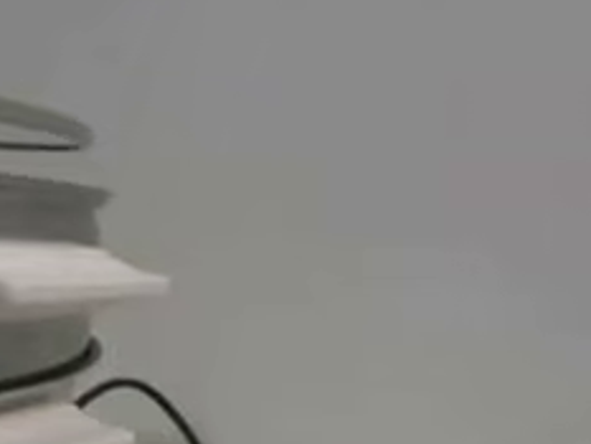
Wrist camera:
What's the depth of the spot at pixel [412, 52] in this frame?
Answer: 57.1 cm
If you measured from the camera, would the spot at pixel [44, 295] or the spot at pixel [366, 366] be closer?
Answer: the spot at pixel [44, 295]
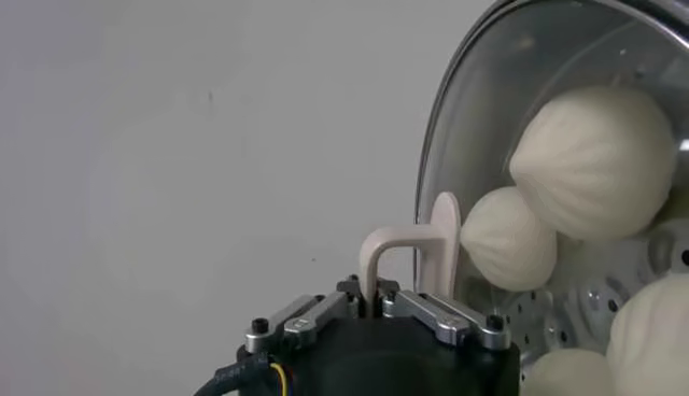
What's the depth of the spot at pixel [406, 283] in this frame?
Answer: 51.8 cm
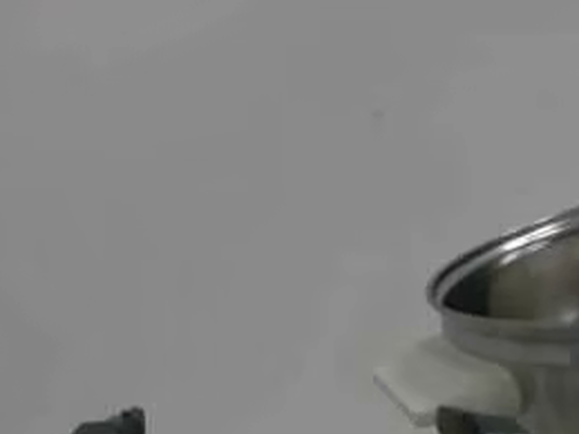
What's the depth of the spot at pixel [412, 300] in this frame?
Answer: 67.7 cm
